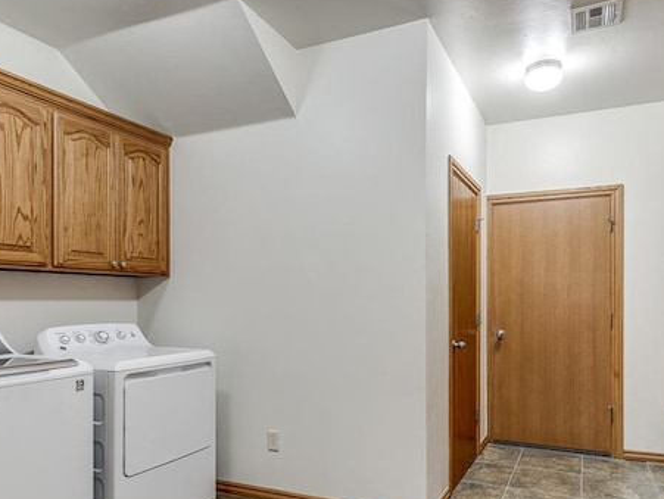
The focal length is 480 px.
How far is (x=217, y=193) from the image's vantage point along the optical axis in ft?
10.4

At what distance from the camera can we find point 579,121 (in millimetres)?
3630

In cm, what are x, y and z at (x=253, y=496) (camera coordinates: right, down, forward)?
(-46, 148, 284)

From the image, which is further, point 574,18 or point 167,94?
point 167,94

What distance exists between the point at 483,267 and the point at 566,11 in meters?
1.96

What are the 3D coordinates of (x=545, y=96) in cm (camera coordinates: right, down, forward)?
(152, -108, 338)

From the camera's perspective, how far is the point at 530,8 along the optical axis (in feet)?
7.85

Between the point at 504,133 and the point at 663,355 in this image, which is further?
the point at 504,133

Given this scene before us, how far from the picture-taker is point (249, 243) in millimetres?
3018

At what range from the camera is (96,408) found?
2.40 m

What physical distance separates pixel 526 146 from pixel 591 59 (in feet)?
3.32

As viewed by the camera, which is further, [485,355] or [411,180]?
[485,355]

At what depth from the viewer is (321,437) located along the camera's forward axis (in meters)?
2.68

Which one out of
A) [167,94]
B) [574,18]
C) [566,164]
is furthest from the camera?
[566,164]

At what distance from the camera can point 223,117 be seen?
10.1 ft

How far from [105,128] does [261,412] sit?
74.6 inches

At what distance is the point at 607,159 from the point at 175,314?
3.29m

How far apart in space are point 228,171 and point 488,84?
5.92 ft

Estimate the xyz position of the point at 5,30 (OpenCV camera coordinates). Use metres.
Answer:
(-1.71, -1.15, 2.84)

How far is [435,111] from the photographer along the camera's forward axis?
104 inches

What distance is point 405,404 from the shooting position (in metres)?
2.47

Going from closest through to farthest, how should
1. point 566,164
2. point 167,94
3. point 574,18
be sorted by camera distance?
point 574,18, point 167,94, point 566,164

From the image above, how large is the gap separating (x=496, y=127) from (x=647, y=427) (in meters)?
2.57
